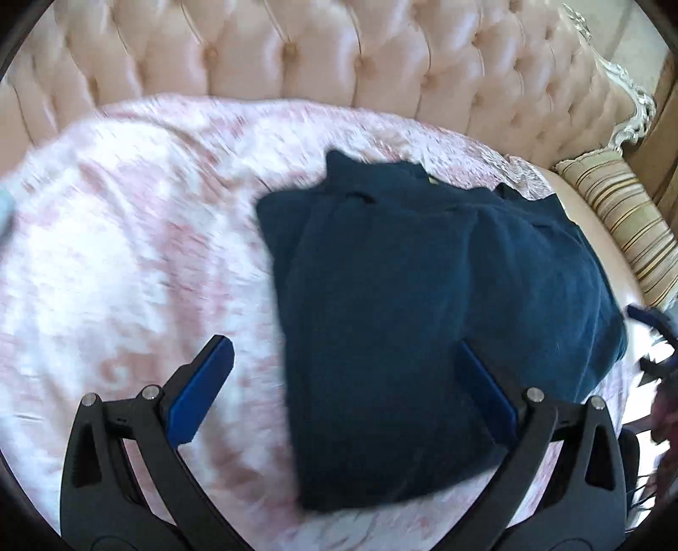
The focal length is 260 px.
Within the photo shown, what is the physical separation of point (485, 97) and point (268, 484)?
654mm

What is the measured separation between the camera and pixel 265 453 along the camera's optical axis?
0.328 feet

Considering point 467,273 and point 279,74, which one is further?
point 279,74

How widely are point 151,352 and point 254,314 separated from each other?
0.069 metres

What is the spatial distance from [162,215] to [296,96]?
1.092 feet

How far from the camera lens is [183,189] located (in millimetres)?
192

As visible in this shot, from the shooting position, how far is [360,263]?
0.414ft

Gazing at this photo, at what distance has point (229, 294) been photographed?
153 mm

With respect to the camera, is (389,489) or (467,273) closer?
(389,489)

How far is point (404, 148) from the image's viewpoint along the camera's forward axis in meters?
0.273

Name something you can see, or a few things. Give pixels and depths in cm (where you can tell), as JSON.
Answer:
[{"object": "tufted pale pink backrest", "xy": [297, 55], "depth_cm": 31.1}, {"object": "striped cushion", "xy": [627, 237]}, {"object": "pink-and-white patterned cover", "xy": [127, 254], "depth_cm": 13.2}, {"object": "dark teal garment", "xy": [424, 297]}]

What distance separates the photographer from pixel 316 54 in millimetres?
315

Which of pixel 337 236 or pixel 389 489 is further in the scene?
pixel 337 236

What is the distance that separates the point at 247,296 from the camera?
0.151 m

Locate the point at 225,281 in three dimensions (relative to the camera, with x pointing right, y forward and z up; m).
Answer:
(-0.075, 0.160, -0.009)

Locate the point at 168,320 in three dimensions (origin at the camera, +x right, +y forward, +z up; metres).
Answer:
(-0.103, 0.131, -0.032)

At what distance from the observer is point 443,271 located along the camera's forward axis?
12.0 cm

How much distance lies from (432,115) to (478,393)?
52.4cm
